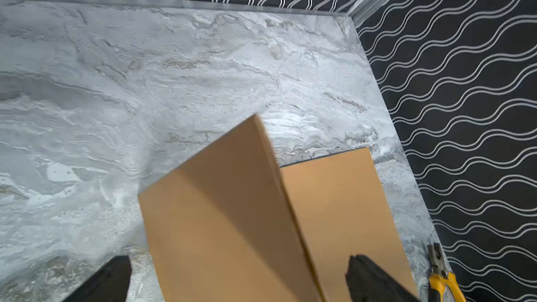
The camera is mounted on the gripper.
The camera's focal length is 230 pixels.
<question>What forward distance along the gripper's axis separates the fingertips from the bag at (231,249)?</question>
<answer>50 millimetres</answer>
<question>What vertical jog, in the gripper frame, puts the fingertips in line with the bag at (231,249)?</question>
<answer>49 millimetres down</answer>
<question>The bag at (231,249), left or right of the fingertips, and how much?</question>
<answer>7 millimetres to the left</answer>
